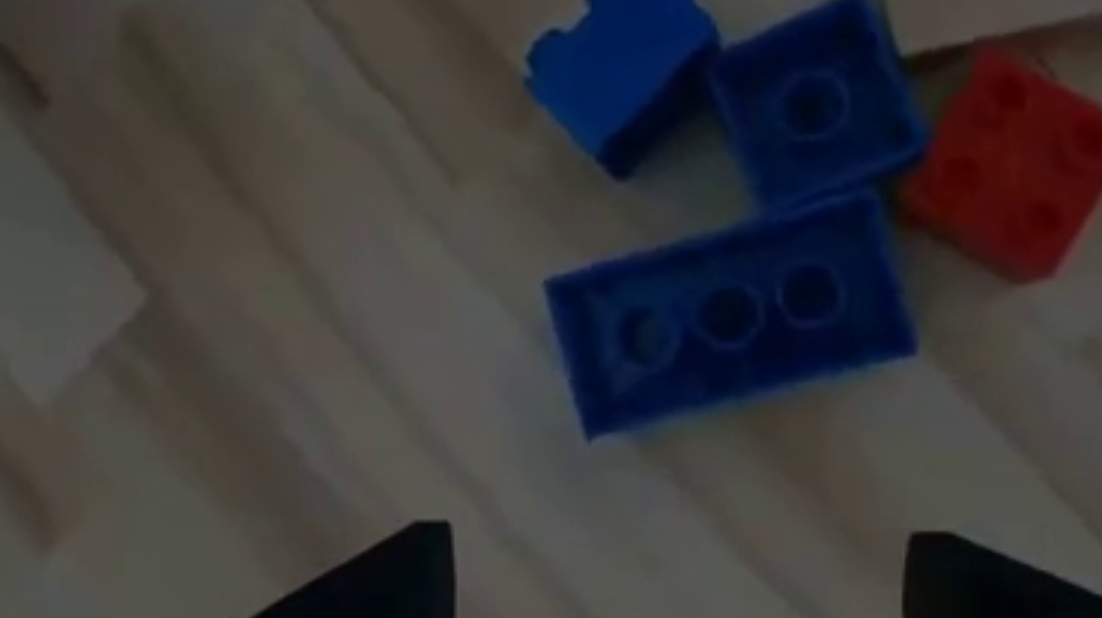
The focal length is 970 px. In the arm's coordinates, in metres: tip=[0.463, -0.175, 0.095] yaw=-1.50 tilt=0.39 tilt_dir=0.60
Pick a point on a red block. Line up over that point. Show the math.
Red block: pixel (1016, 153)
Spot straight below the gripper: (742, 471)
Error right in the picture ≈ 0.050 m
Error up in the picture ≈ 0.060 m
Picture right, in the arm's axes = (cos(yaw), sin(yaw)) = (cos(-1.50), sin(-1.50)) = (0.071, -0.997)
Picture up, in the arm's axes = (-sin(yaw), cos(yaw)) = (0.997, 0.071)
Move = error right × picture right + error up × picture up = 0.050 × (0.071, -0.997) + 0.060 × (0.997, 0.071) = (0.063, -0.046) m
Target = tip + move = (0.463, -0.175) + (0.063, -0.046) = (0.526, -0.221) m
Length of the move = √(0.063² + (-0.046)²) = 0.078 m
Lined up to begin with (within 0.02 m)? 0.078 ≥ 0.02, so no
